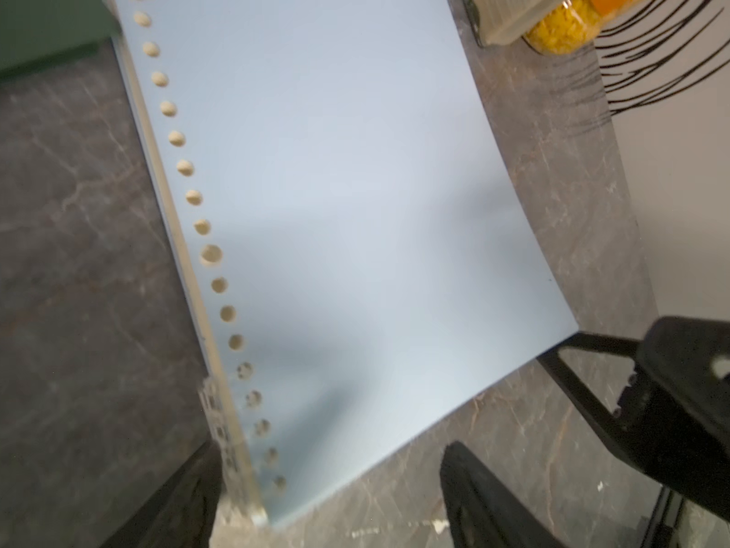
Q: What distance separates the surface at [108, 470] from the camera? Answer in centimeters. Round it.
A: The depth is 9 cm.
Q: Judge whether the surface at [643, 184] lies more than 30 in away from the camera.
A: No.
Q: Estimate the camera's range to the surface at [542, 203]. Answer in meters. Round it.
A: That's 0.27 m.
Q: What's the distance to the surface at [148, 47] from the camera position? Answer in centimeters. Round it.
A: About 10 cm from the camera.
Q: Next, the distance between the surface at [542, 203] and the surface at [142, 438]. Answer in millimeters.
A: Estimated: 299 mm.
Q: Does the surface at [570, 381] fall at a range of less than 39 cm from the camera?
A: Yes.
